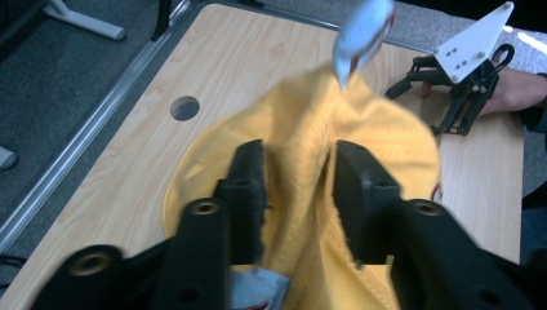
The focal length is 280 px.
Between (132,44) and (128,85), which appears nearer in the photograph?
(128,85)

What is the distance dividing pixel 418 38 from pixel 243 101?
49.56 inches

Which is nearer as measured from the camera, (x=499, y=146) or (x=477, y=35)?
(x=477, y=35)

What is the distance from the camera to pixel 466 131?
0.37 meters

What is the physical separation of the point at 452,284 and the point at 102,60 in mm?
1621

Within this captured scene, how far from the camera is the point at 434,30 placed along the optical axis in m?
1.37

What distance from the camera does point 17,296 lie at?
1.175 feet

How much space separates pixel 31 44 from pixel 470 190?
1.90 meters

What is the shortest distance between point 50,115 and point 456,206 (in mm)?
1507

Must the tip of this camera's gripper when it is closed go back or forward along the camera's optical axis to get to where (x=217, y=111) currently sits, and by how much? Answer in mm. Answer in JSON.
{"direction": "forward", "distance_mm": 351}

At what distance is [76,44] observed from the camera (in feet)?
4.55

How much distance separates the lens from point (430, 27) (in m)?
1.38

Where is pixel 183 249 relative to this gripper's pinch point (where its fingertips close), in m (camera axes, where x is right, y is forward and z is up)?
(-0.028, -0.055, -0.012)

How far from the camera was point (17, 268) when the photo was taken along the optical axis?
961mm

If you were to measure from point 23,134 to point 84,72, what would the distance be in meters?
0.37

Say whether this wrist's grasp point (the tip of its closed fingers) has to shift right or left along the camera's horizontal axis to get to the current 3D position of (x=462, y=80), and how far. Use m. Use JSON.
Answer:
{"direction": "right", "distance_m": 0.227}

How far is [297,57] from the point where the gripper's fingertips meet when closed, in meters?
0.43

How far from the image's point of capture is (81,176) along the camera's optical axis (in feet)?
3.60

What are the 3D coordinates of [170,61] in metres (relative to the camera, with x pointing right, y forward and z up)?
(-0.189, 0.514, 0.173)

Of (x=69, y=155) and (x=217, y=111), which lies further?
(x=69, y=155)

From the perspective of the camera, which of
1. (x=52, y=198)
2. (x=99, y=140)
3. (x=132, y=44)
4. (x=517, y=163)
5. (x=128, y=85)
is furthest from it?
(x=132, y=44)

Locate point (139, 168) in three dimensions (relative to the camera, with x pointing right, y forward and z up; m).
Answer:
(-0.204, 0.427, -0.020)

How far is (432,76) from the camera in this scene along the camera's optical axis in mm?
405

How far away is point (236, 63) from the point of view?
505 millimetres

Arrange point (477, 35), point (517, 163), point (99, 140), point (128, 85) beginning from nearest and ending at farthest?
1. point (477, 35)
2. point (517, 163)
3. point (99, 140)
4. point (128, 85)

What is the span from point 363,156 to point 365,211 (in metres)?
0.02

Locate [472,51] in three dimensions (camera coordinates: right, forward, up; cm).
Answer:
(23.0, 32.0, 12.0)
